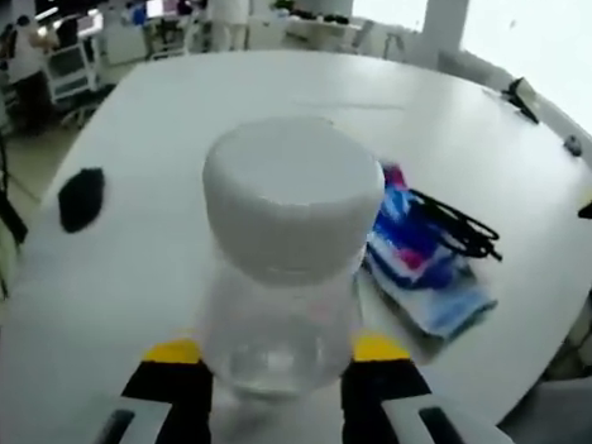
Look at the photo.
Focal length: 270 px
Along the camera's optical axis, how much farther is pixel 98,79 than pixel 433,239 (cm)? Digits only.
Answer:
153.9
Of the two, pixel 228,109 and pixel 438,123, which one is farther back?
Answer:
pixel 438,123
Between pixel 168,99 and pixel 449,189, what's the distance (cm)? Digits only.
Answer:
56.8
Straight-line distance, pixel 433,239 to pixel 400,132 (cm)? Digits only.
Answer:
31.1
